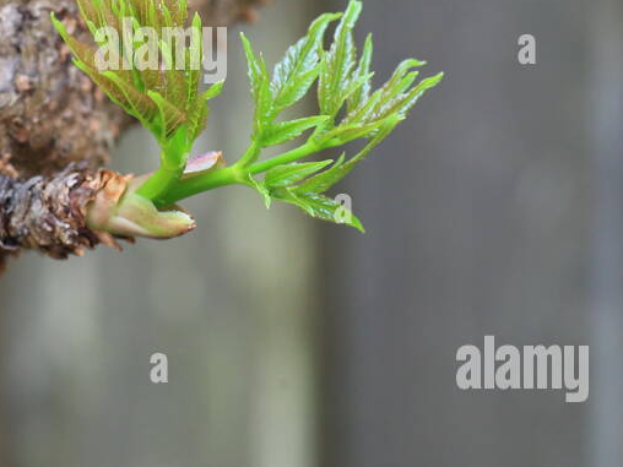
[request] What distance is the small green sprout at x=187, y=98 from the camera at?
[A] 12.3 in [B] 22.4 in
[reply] A
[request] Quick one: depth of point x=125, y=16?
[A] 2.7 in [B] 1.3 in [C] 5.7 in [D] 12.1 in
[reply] D
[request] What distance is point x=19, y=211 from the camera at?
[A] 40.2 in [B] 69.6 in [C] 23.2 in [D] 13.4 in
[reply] D
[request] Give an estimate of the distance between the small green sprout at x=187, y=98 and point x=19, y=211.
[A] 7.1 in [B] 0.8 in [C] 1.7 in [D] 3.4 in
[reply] C
